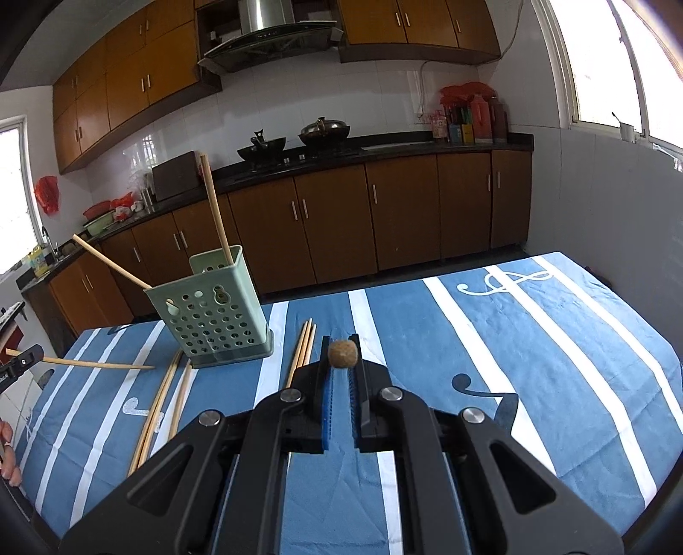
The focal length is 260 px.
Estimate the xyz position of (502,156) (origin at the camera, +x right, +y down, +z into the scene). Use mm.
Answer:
(985, -745, 1269)

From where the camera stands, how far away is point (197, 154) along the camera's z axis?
163.3 cm

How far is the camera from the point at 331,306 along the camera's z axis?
418 millimetres

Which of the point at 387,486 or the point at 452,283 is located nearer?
the point at 387,486

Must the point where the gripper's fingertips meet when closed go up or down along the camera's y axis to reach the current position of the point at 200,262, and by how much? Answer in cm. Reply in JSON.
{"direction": "up", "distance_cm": 5.7}

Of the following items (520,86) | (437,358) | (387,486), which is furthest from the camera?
(520,86)

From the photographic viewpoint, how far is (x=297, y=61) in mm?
1386

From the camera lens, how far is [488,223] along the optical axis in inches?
58.44

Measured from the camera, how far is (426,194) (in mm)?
1381

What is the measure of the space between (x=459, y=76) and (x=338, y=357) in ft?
7.60

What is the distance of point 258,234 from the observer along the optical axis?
141.5cm

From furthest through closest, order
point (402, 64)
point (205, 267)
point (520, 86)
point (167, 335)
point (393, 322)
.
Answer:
point (402, 64) > point (520, 86) > point (167, 335) > point (393, 322) > point (205, 267)

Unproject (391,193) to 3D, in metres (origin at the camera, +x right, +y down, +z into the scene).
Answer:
(0.270, -0.460, 1.368)

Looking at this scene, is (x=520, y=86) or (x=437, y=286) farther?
(x=520, y=86)

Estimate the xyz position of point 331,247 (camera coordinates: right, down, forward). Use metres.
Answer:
(-0.059, -0.171, 1.499)

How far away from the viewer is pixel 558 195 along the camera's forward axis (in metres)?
1.14

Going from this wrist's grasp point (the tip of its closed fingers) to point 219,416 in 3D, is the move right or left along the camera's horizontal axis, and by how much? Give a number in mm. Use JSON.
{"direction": "left", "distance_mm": 36}

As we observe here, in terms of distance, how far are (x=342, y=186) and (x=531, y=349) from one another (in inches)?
48.51

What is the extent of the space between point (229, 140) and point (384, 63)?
4.169 ft

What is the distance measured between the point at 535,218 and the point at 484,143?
0.62 metres

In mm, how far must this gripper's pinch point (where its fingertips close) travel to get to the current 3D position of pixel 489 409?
197

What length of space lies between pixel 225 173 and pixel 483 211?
180.3 cm

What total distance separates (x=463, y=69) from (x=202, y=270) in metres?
2.30

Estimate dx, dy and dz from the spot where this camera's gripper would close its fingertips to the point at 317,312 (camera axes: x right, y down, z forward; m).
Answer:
(-0.039, 0.017, 0.282)

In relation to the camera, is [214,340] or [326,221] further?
[326,221]

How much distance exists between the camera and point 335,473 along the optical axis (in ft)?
0.62

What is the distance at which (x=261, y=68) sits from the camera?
4.524ft
